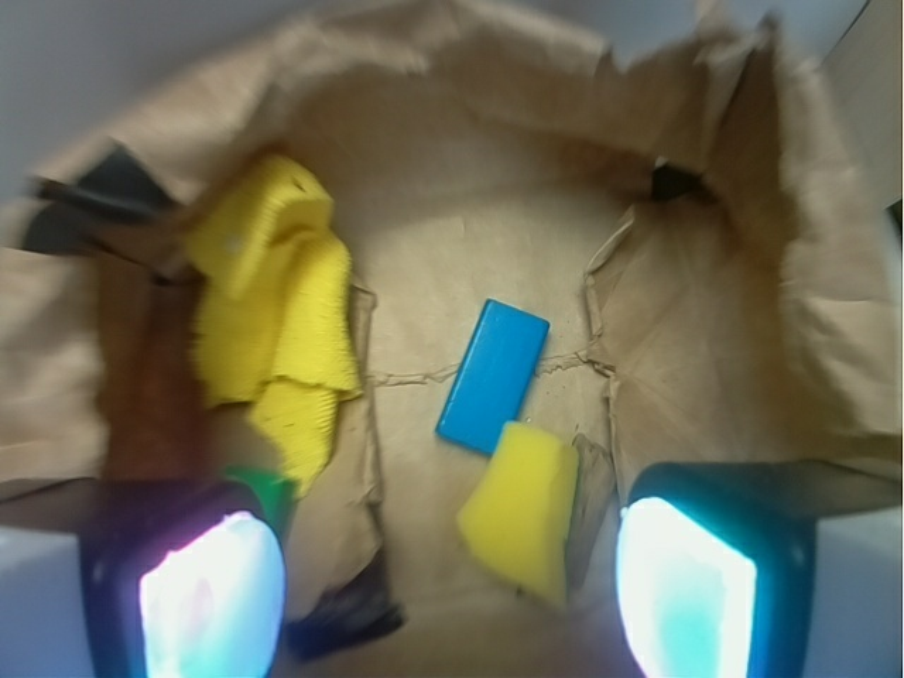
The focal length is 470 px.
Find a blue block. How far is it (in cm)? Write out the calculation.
Location: (503, 352)
Endpoints: (467, 447), (520, 311)
Apparent size = sqrt((520 - 467)^2 + (447 - 311)^2) = 146 px
Physical size: about 6.1 cm
Depth = focal length * physical size / apparent size = 470 * 6.1 / 146 = 19.6 cm
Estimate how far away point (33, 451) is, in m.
0.11
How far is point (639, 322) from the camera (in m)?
0.21
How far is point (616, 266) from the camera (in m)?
0.21
